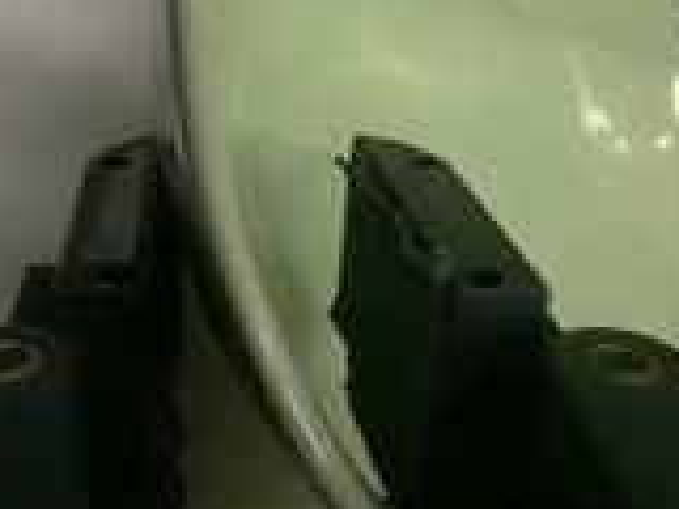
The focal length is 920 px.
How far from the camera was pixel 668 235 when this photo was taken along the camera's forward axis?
0.447 ft

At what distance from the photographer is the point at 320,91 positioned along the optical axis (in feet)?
0.35

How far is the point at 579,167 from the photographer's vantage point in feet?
0.43

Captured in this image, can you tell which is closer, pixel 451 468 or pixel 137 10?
pixel 451 468

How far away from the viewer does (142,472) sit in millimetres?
77

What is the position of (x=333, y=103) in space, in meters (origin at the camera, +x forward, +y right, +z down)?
(0.109, -0.001, -0.018)

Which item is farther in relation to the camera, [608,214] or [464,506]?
[608,214]

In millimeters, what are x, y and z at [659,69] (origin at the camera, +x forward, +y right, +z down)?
(138, 44, -26)

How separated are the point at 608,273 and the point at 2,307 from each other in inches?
3.09

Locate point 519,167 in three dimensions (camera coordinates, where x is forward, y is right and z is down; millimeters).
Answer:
(126, 23, -12)

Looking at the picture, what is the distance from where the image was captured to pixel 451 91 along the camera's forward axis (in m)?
0.12

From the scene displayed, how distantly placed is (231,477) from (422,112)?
0.168 feet

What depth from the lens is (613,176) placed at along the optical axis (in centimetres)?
13.4

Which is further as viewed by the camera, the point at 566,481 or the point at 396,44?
the point at 396,44

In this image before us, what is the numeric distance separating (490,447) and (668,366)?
0.046ft

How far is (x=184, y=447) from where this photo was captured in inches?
4.44

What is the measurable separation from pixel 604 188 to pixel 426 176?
2.12 inches

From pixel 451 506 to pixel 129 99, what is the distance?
7.4 centimetres

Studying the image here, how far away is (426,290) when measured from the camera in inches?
2.88

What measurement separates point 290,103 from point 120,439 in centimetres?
4.5

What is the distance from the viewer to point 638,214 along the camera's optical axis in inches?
5.31
